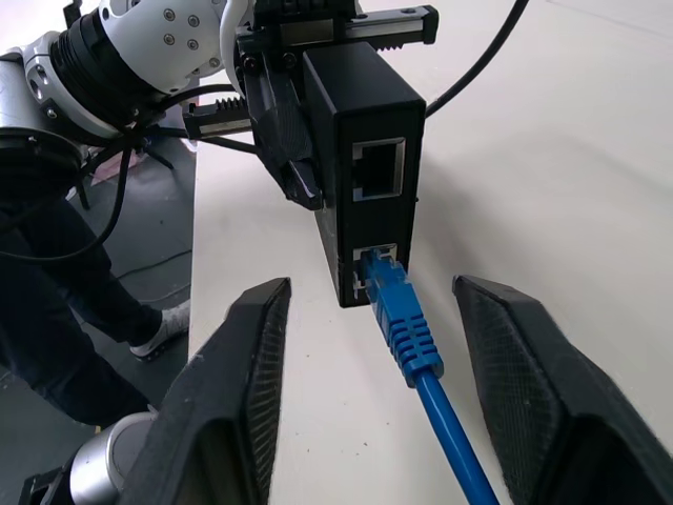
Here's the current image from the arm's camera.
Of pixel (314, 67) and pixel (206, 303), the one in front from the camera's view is pixel (314, 67).
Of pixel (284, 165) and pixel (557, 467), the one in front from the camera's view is pixel (557, 467).
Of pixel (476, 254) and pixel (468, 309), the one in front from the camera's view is pixel (468, 309).
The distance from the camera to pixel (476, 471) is 7.6cm.
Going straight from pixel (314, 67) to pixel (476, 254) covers 16.0cm.
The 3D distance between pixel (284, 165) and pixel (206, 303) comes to 15.2cm.
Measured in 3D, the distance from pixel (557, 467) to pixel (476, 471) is 1.8cm.
